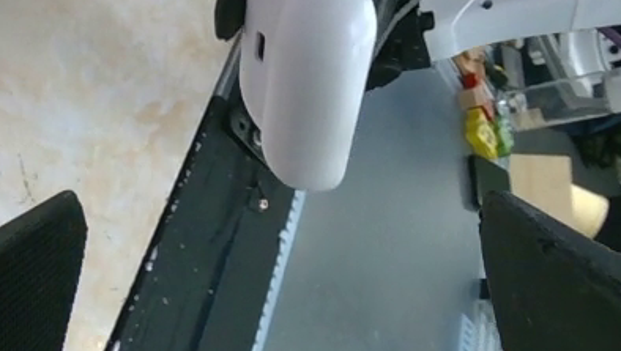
**Question:** How far does the camera sit from the spot at (x=525, y=213)?
**Answer:** 13.0 centimeters, roughly.

**Question:** If I'm looking through this camera, how far away is the spot at (x=467, y=173)?
**Answer:** That's 94.7 centimeters.

**Question:** what depth is the spot at (x=289, y=158) at
**Answer:** Its depth is about 16.8 centimeters.

**Question:** How far is the spot at (x=386, y=27) away from the spot at (x=385, y=155)?
**Answer:** Looks like 56.1 centimeters.

**Question:** How far away from the viewer does the spot at (x=393, y=57) sit?
**Answer:** I'd estimate 50.1 centimeters.

**Question:** camera to the spot at (x=385, y=155) distance pls
**Answer:** I'd say 74.6 centimeters.

**Question:** distance the spot at (x=57, y=342) and the spot at (x=393, y=57)
**Answer:** approx 40.3 centimeters

**Question:** Are the camera and the spot at (x=57, y=342) separated by more than 27 centimeters?
**Answer:** No

